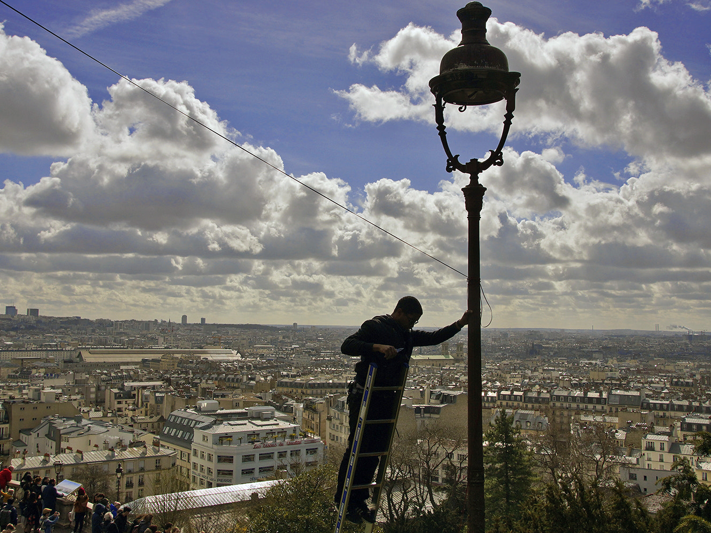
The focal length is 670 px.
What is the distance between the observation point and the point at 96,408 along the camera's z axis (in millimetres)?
79162

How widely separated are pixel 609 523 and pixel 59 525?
1051 cm

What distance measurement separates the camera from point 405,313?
5.39 meters

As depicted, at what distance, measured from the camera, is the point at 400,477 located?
113 ft

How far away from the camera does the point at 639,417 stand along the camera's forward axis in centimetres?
7944

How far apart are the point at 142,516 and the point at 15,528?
2629 mm

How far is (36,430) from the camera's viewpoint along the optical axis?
2159 inches

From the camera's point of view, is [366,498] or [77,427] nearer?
[366,498]

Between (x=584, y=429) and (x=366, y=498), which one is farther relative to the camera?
(x=584, y=429)

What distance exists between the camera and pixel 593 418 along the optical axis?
7780cm

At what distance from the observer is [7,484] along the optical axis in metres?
16.2

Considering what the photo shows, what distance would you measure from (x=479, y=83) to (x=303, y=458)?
4413cm

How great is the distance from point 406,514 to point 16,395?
6632cm

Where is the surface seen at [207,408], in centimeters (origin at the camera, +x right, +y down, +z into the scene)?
(-1326, 1277, 5997)

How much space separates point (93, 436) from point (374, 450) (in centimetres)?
4941

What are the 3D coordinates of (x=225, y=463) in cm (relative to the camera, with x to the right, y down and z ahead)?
(-861, 1314, 4436)

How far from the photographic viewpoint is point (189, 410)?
58.7 meters

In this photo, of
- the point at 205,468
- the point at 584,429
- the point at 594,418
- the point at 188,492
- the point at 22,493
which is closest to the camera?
the point at 22,493

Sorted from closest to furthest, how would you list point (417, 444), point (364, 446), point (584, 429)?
point (364, 446), point (417, 444), point (584, 429)

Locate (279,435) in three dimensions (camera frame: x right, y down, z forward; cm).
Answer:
(-545, 1217, 4808)

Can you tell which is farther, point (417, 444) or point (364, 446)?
point (417, 444)

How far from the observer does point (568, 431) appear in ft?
182

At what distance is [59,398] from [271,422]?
36.8 m
